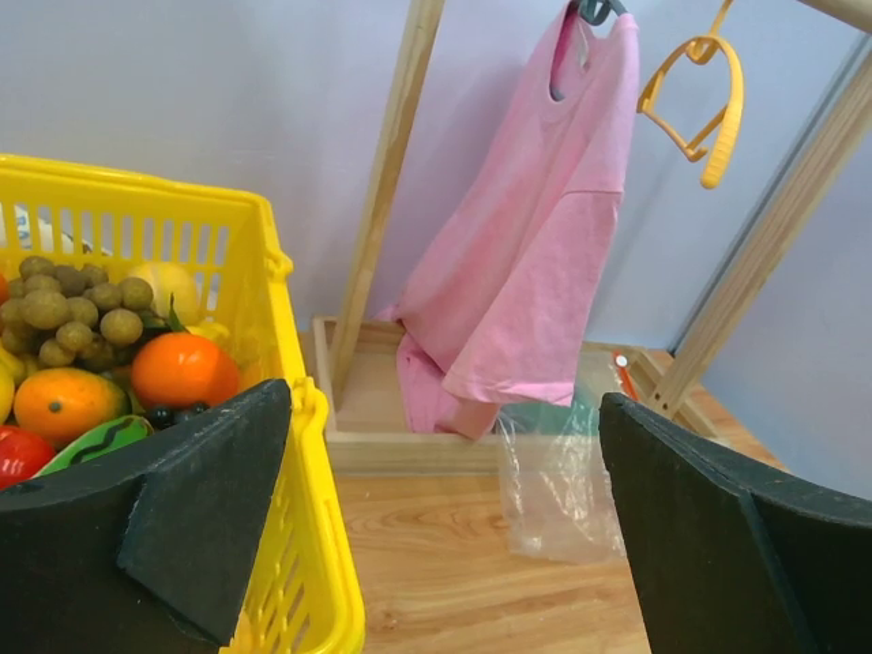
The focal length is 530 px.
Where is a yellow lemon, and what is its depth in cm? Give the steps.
Position in the image: (170, 279)
Edge pixels: (151, 263), (194, 323)
Size in pixels = √((194 − 151)² + (323 − 263)²) = 74 px
Actual size ≈ 6.5 cm
Depth = focal length × actual size / size in pixels = 530 × 6.5 / 74 = 46.6 cm
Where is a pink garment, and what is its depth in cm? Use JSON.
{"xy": [492, 309], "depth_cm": 42.3}
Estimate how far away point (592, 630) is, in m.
0.50
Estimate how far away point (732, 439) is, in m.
0.85
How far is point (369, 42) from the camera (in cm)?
59.7
